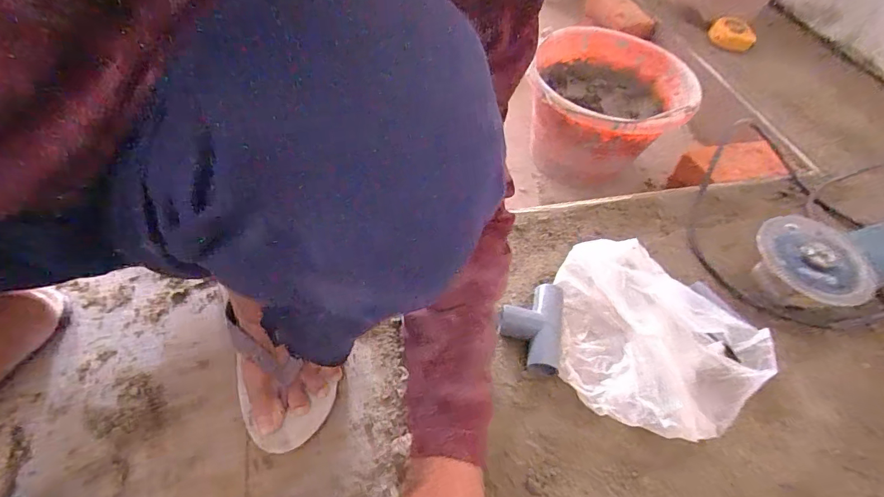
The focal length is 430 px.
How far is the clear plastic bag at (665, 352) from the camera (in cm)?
40.0
